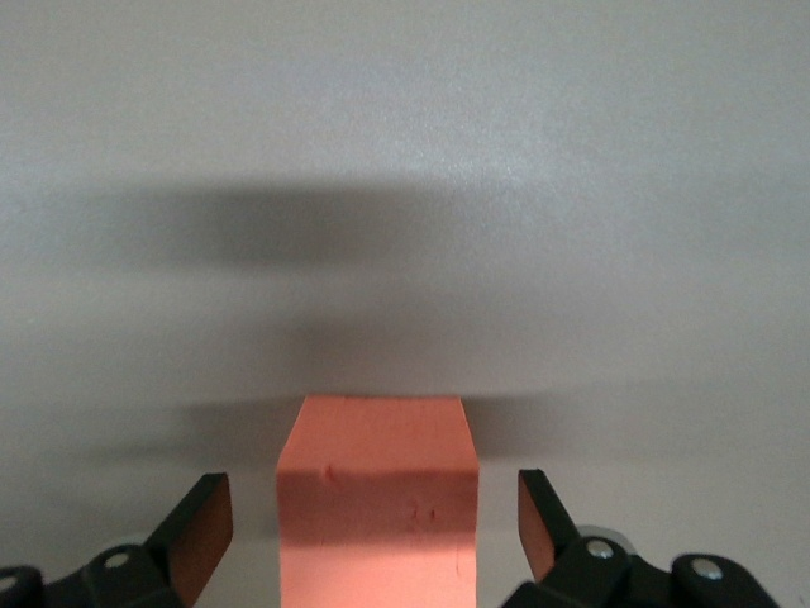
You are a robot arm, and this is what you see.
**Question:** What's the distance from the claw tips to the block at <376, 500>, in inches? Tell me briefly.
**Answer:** From the end effector fingertips to the block at <376, 500> it is 0.7 inches.

